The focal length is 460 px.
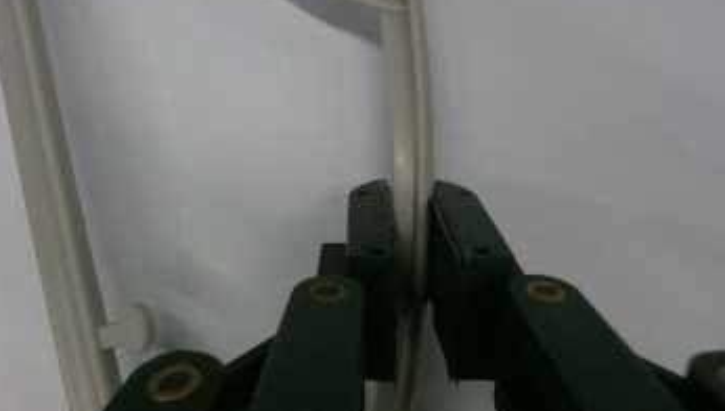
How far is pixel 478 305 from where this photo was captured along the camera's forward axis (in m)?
0.07

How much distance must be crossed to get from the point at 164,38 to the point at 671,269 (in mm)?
138

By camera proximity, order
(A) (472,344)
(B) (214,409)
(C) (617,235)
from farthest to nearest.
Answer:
(C) (617,235)
(A) (472,344)
(B) (214,409)

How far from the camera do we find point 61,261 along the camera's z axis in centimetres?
8.9

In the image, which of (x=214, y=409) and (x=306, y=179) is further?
(x=306, y=179)

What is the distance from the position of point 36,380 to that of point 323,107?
9.6 centimetres

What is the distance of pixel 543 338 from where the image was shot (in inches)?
2.30

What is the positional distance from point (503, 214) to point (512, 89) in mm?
31

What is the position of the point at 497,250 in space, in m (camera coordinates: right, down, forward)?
(0.022, 0.007, 0.073)

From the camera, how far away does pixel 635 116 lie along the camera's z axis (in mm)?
109

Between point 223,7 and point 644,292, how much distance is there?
0.413 feet

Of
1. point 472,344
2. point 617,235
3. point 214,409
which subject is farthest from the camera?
point 617,235

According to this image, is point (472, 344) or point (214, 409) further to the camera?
point (472, 344)

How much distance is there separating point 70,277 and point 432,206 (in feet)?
0.23

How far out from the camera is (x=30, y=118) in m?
0.09

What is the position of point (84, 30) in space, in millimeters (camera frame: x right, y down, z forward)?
(-74, -47, 120)

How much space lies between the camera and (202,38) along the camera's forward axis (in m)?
0.12

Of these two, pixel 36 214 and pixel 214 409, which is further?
pixel 36 214

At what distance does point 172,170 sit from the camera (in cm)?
11.5

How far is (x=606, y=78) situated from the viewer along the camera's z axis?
11.1 cm

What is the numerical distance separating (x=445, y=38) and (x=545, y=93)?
0.03 meters

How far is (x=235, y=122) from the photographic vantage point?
115 millimetres

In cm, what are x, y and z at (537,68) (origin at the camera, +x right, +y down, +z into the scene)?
(4.4, -3.4, 11.2)
